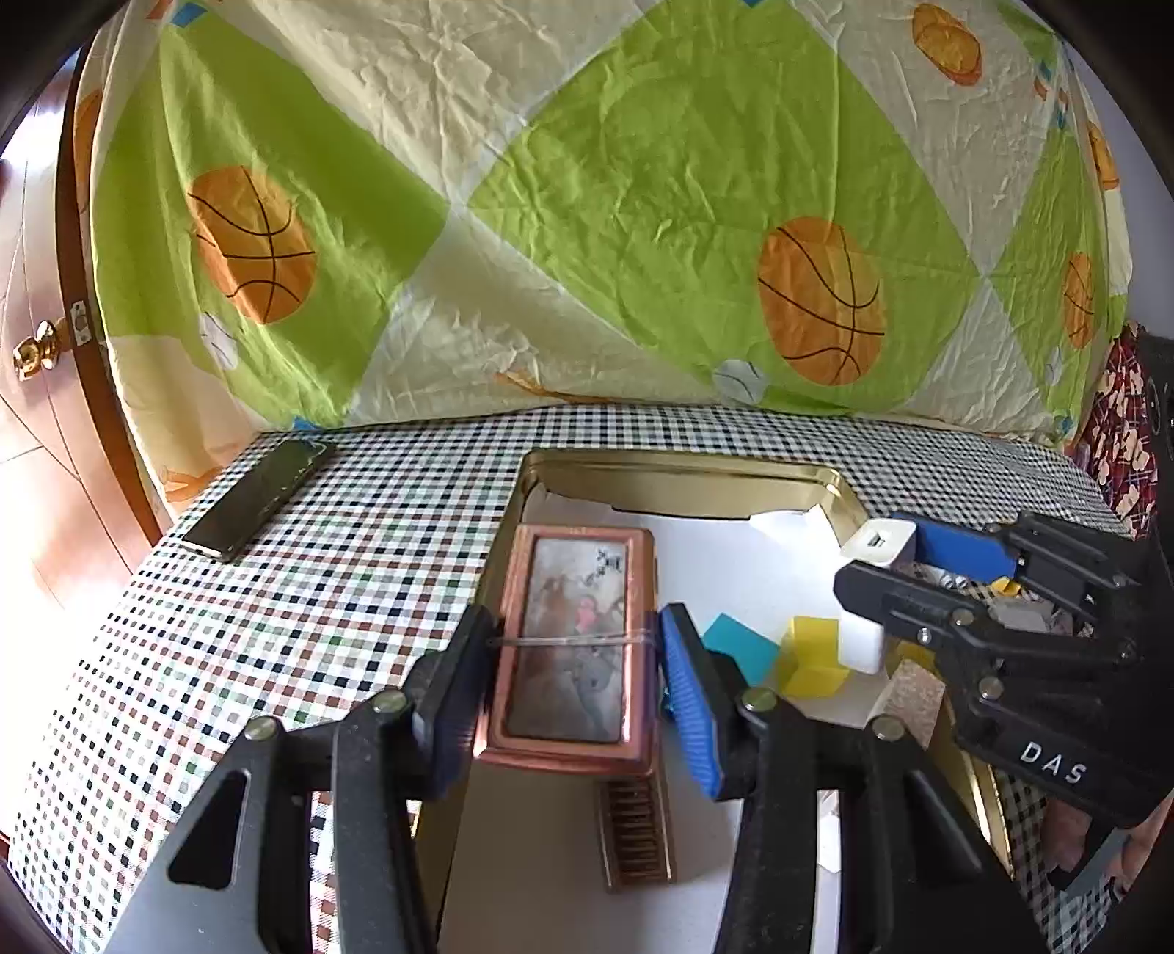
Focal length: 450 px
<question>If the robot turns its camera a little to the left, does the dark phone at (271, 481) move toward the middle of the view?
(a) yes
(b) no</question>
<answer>a</answer>
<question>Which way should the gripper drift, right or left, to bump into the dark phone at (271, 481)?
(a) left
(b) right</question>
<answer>a</answer>
